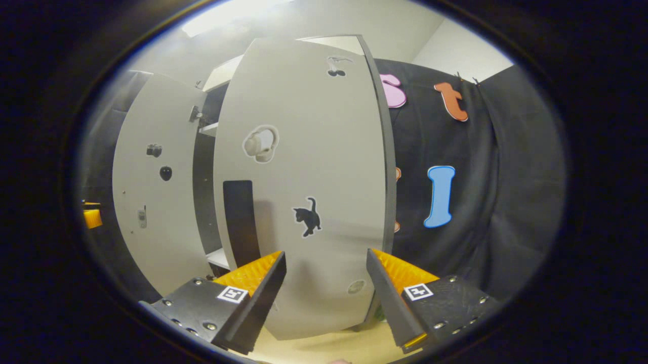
How much farther into the scene does the spot at pixel (x=203, y=162) lie than the spot at pixel (x=186, y=213)? I need it in millimeters.

74 mm

camera to the spot at pixel (x=336, y=158) distance pls
I need it in millimeters.

242 mm

please estimate depth for the spot at pixel (x=429, y=158)
I need it in millimeters.

572 mm

Along the viewing direction, how far away is the spot at pixel (x=450, y=183)? I need it in millimeters.

568 mm

What distance separates the spot at pixel (x=208, y=99) from the camera? I need it in millimeters.

358 mm

Kindly provide the distance between the spot at pixel (x=208, y=99) and the spot at pixel (x=203, y=162). I need it in millimeters.

242 mm

